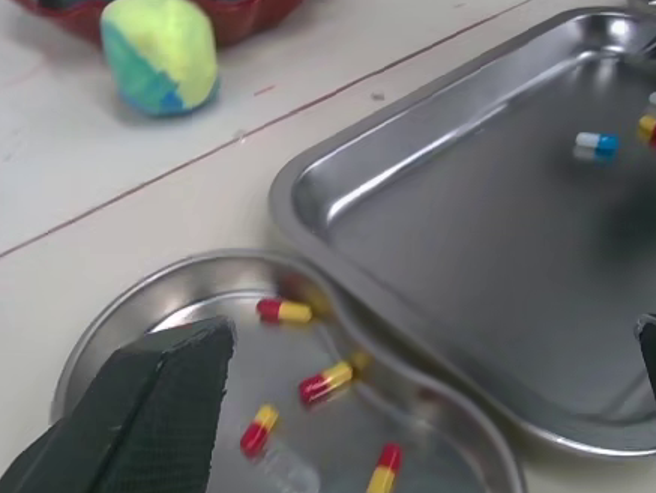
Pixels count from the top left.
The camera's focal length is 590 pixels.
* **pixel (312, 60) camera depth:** 41 centimeters.
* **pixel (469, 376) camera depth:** 19 centimeters.
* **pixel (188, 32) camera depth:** 34 centimeters.
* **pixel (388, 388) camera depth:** 21 centimeters.
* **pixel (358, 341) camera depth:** 22 centimeters.
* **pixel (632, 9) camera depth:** 39 centimeters.
